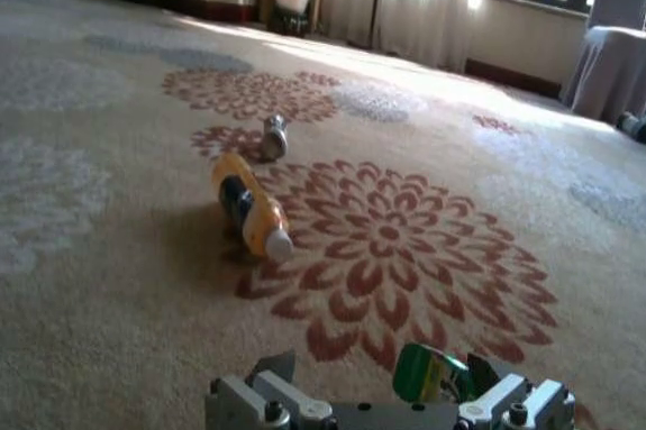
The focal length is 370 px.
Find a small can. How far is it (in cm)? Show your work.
Location: (273, 137)
Edges: (274, 115), (274, 159)
Size in pixels = 159 − 115 = 44 px
Real size ≈ 9.4 cm
Distance = focal length × real size / size in pixels = 370 × 9.4 / 44 = 79.0 cm
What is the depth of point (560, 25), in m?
2.737
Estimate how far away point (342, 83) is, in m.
1.639
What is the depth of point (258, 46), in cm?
201.4
